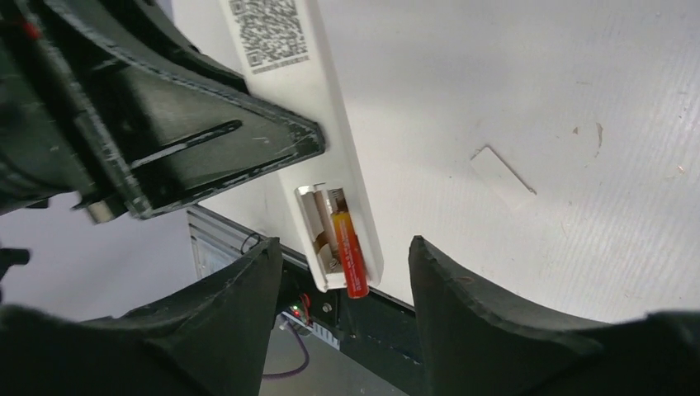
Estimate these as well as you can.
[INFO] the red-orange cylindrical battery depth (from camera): 17.0 cm.
